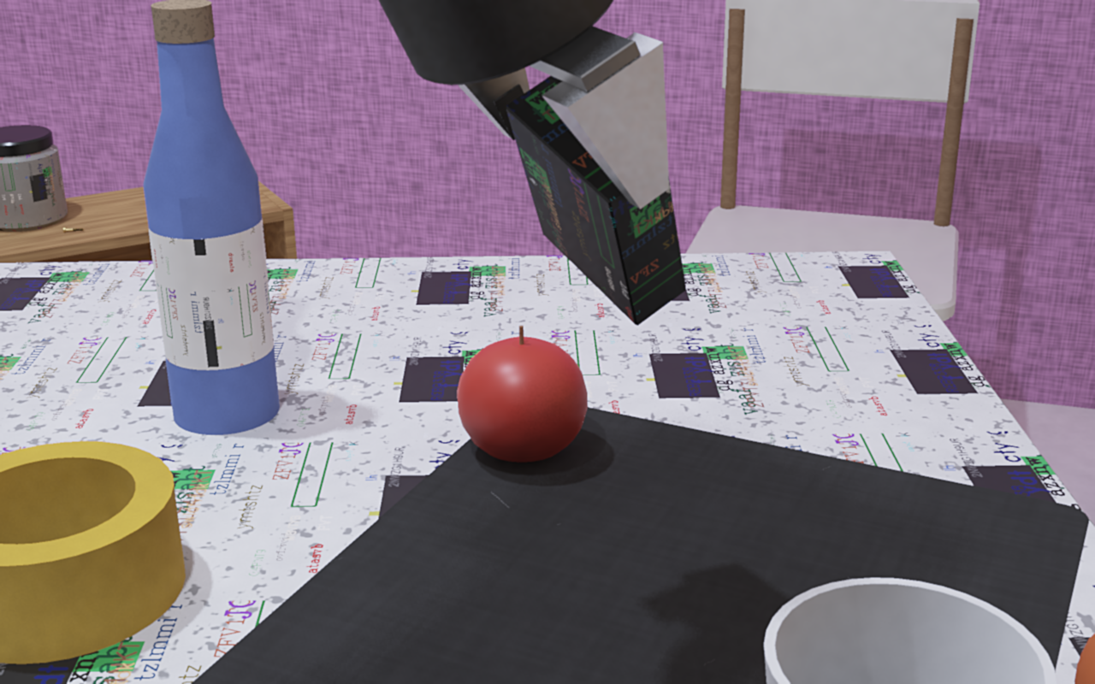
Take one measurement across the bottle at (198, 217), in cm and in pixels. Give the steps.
True size ≈ 5.8 cm
Edges: (148, 223), (260, 210)
Apparent size = √((260 - 148)² + (223 - 210)²) = 113 px
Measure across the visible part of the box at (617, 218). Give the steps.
True size ≈ 10.1 cm
Edges: (506, 109), (685, 285)
Apparent size = √((685 - 506)² + (285 - 109)²) = 251 px
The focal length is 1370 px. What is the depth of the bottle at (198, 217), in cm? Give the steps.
Distance = focal length · true size / apparent size = 1370 · 5.8 / 113 = 70.3 cm
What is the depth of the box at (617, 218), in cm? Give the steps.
Distance = focal length · true size / apparent size = 1370 · 10.1 / 251 = 55.1 cm
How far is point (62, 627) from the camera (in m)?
0.569
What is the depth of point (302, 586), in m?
0.623
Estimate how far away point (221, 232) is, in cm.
71.8
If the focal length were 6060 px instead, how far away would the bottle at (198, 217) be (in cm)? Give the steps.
Distance = focal length · true size / apparent size = 6060 · 5.8 / 113 = 311.0 cm
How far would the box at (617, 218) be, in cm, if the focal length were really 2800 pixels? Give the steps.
Distance = focal length · true size / apparent size = 2800 · 10.1 / 251 = 112.7 cm
